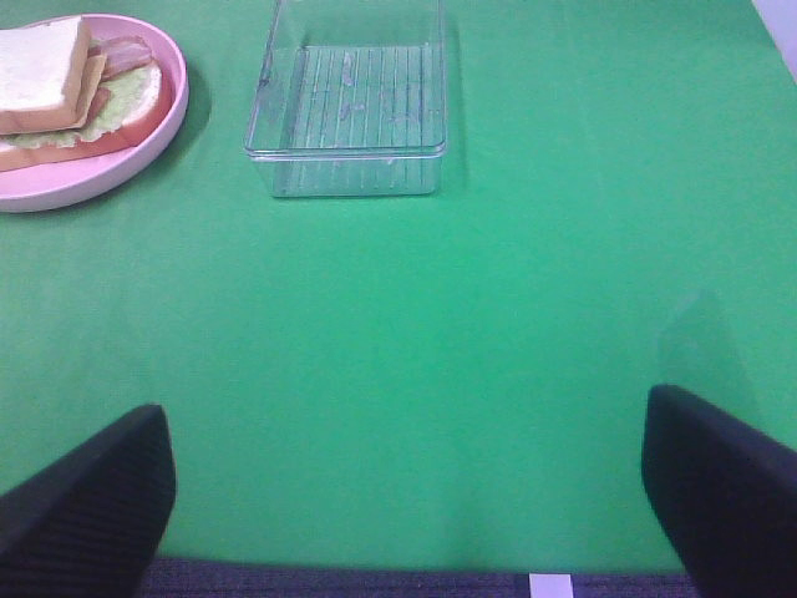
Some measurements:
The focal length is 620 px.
sideways offset of the pink plate @ (65,183) from fingertips = Left: 21 cm
TCP to the pink plate @ (65,183) along tool axis = 31 cm
